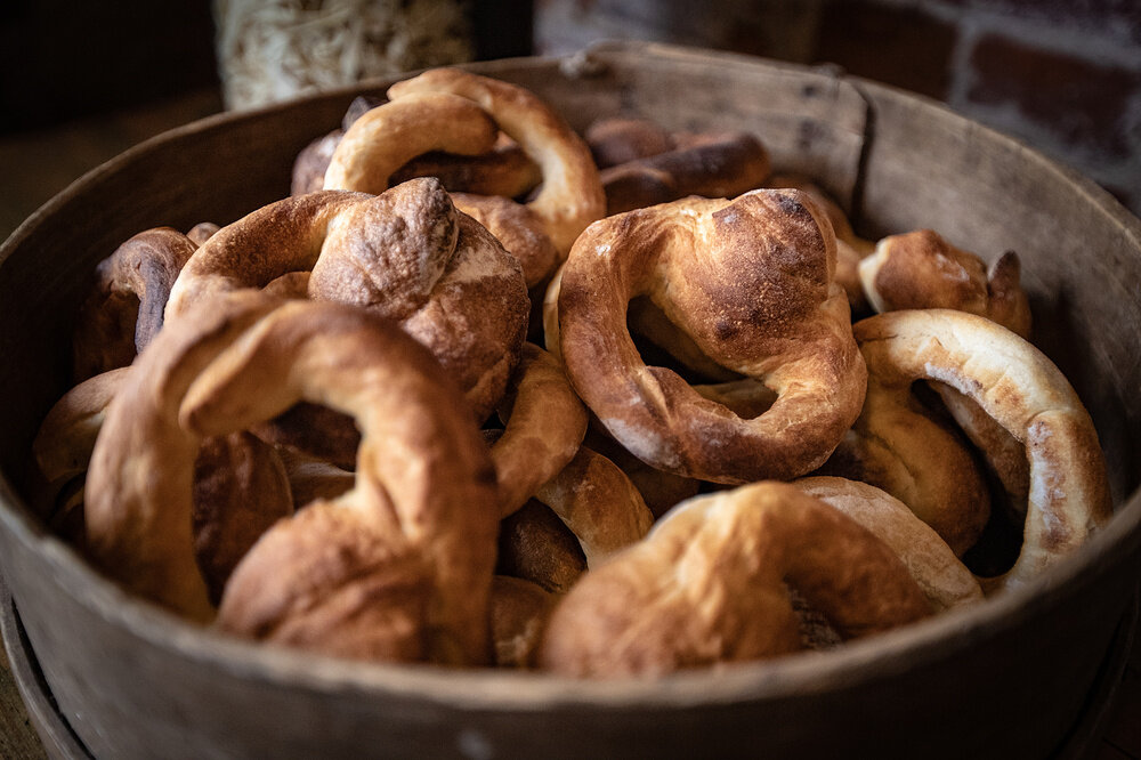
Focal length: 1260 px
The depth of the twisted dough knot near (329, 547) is 36.9cm.
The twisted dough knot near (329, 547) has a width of 12.5cm.
